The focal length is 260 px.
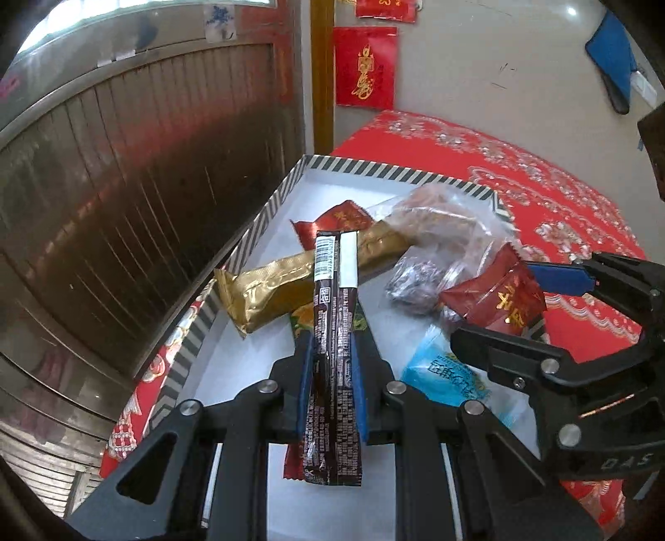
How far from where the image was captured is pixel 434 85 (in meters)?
0.495

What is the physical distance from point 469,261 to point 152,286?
0.433 meters

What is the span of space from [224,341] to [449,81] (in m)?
0.740

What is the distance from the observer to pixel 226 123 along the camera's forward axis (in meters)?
0.387

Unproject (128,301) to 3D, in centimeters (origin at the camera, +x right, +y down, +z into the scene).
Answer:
(-31.1, 4.2, 30.4)

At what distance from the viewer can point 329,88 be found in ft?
1.911

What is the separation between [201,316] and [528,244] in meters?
0.330

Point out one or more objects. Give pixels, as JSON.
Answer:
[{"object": "pale wall", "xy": [477, 54]}]

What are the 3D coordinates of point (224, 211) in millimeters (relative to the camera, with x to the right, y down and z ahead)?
(-212, -127, 474)

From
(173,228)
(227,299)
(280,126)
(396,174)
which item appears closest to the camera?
(227,299)

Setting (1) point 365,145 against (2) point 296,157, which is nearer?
(1) point 365,145

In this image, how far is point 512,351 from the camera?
7.3 centimetres

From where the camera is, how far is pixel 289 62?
0.454 meters

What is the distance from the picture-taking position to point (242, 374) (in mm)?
145

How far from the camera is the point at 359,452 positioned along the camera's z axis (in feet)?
0.304

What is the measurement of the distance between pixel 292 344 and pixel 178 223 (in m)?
0.340

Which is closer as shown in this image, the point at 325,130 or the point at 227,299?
the point at 227,299

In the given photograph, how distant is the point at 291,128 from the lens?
585 millimetres
